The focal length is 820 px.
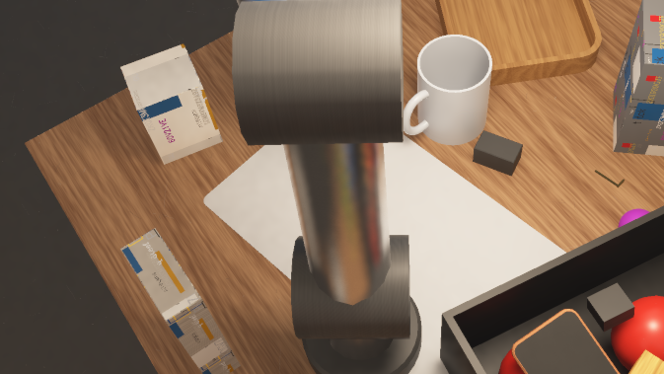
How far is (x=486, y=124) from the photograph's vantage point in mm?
1011

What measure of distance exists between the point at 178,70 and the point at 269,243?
0.739 feet

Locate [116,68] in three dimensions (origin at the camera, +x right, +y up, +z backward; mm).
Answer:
(-529, 291, -2048)

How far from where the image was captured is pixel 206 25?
6.877 feet

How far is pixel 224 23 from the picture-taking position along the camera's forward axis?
2094 mm

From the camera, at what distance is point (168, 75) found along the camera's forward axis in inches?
37.51

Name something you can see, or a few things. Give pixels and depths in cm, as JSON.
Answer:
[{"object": "block", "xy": [497, 153], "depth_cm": 95.1}, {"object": "box", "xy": [659, 76], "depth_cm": 84.6}, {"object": "mug", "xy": [450, 107], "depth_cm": 93.5}]

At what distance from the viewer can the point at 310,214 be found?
24.81 inches

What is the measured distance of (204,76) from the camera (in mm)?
1095

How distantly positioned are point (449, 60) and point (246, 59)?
524mm

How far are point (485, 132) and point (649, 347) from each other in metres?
0.32

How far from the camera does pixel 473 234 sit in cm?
93.2

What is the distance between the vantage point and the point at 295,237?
95.3 centimetres

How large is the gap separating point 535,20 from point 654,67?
0.28 m

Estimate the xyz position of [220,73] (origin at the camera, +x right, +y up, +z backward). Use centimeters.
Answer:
(-14.7, 15.0, -109.5)
